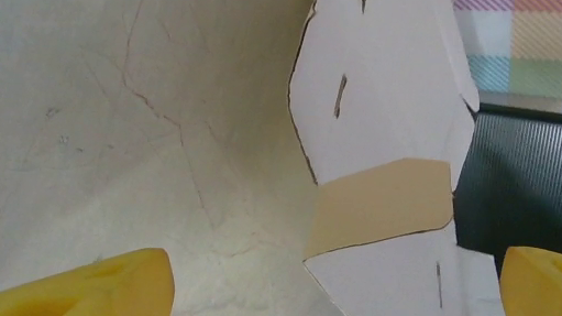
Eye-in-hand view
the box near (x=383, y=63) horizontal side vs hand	right
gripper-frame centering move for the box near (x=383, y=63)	right: 1.7 inches and down: 2.1 inches
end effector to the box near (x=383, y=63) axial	10.9 inches
